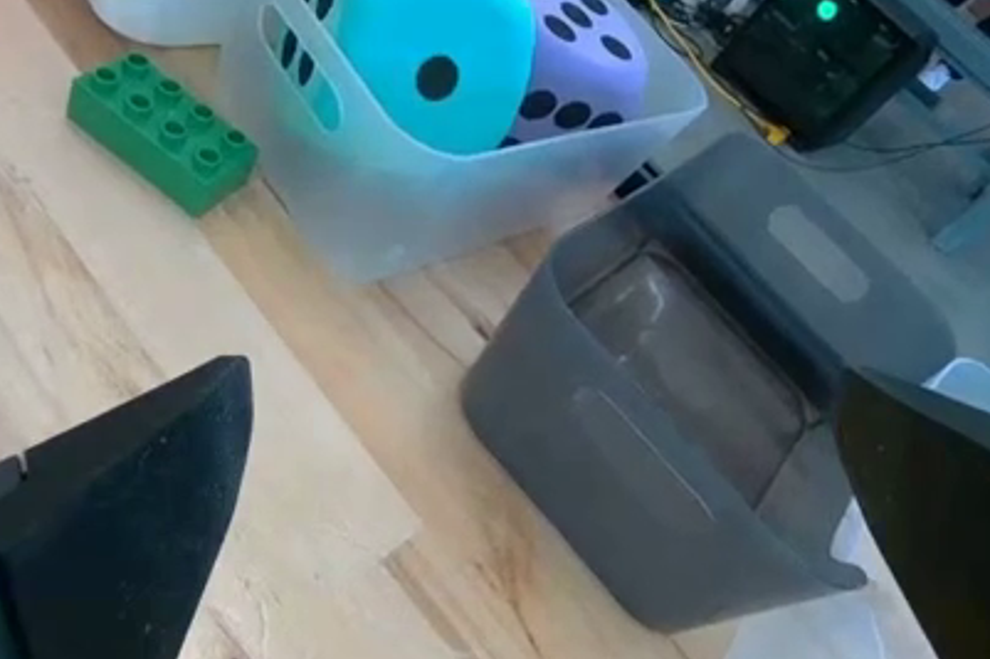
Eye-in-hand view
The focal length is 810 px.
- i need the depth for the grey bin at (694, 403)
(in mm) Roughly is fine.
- 368 millimetres
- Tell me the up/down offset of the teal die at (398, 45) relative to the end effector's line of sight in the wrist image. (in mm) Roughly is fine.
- up 26 millimetres
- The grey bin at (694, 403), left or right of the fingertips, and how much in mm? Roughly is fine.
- right 91 millimetres
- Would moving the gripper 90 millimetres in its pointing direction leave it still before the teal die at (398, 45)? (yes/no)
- yes
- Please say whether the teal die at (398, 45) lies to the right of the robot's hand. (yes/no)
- no
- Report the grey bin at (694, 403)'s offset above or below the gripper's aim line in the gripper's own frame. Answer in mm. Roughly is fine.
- down 137 millimetres
